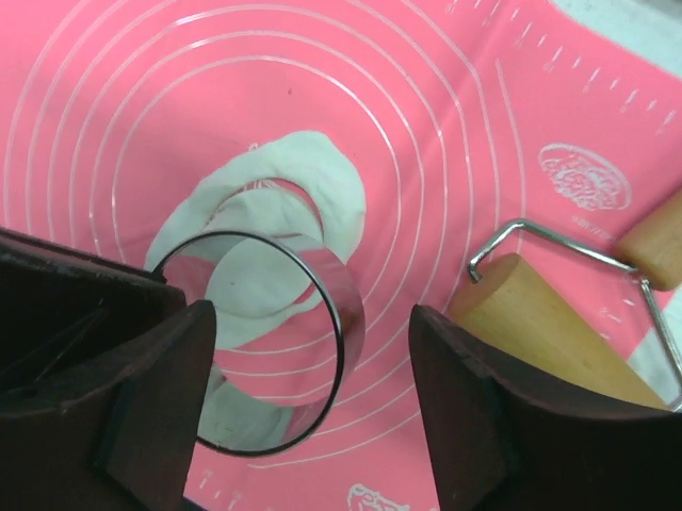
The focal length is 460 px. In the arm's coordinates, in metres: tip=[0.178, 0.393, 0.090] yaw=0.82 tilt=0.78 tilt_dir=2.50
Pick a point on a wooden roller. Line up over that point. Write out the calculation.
Wooden roller: at (674, 240)
Spot straight below the gripper: (330, 276)
Error right in the picture ≈ 0.144 m
Error up in the picture ≈ 0.022 m
Picture right, in the arm's axes = (cos(yaw), sin(yaw)) = (cos(0.82), sin(0.82)) = (0.682, 0.731)
Picture up, in the arm's axes = (-sin(yaw), cos(yaw)) = (-0.731, 0.682)
Move = error right · picture right + error up · picture up = 0.144 · (0.682, 0.731) + 0.022 · (-0.731, 0.682) = (0.082, 0.120) m
New position = tip + move = (0.178, 0.393) + (0.082, 0.120) = (0.260, 0.513) m
Distance to move = √(0.082² + 0.120²) = 0.145 m
Lined up already (within 0.02 m)? 0.145 ≥ 0.02, so no
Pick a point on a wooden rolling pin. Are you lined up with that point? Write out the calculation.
Wooden rolling pin: at (510, 309)
Spot straight below the gripper: (330, 276)
Error right in the picture ≈ 0.075 m
Error up in the picture ≈ -0.006 m
Picture right, in the arm's axes = (cos(yaw), sin(yaw)) = (cos(0.82), sin(0.82)) = (0.682, 0.731)
Picture up, in the arm's axes = (-sin(yaw), cos(yaw)) = (-0.731, 0.682)
Move = error right · picture right + error up · picture up = 0.075 · (0.682, 0.731) + (-0.006) · (-0.731, 0.682) = (0.056, 0.051) m
New position = tip + move = (0.178, 0.393) + (0.056, 0.051) = (0.234, 0.444) m
Distance to move = √(0.056² + 0.051²) = 0.076 m
Lined up (within 0.02 m)? 0.076 ≥ 0.02, so no
